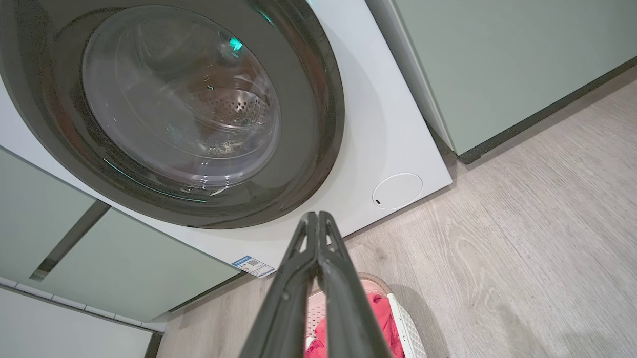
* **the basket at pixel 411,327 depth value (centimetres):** 36.8
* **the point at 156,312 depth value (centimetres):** 87.8
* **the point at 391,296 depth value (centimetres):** 38.2
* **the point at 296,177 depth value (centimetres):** 47.0
